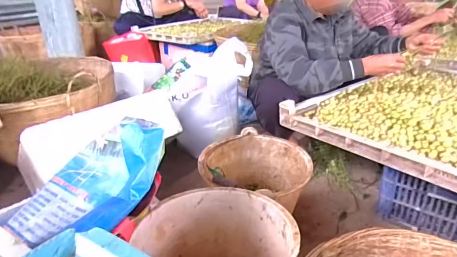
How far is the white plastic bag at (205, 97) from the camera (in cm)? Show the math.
Endpoints: (234, 37), (195, 157)
Actual span ≈ 47.2 cm
Span in pixels = √((234 - 195)² + (157 - 37)²) = 126 px
Focal length ≈ 330 px
Distance = focal length × actual span / span in pixels = 330 × 47.2 / 126 = 123.6 cm
